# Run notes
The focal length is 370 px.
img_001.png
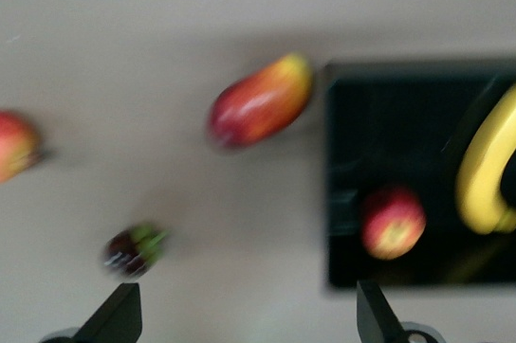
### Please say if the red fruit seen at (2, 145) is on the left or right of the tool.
left

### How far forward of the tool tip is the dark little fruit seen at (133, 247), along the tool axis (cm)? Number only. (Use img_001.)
27.1

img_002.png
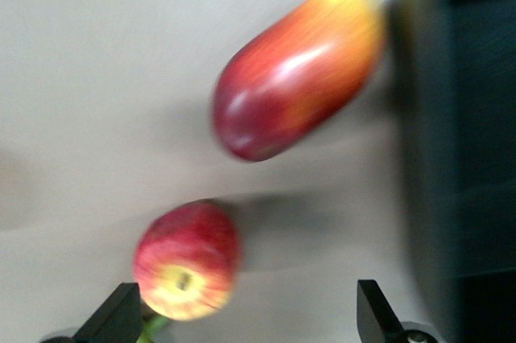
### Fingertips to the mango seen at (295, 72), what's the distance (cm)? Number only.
10.9

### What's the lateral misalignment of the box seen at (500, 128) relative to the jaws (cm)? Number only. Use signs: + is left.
-16.8

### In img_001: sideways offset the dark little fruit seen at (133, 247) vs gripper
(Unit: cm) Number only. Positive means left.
15.9

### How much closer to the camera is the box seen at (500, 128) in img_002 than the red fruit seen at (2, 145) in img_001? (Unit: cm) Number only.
12.3

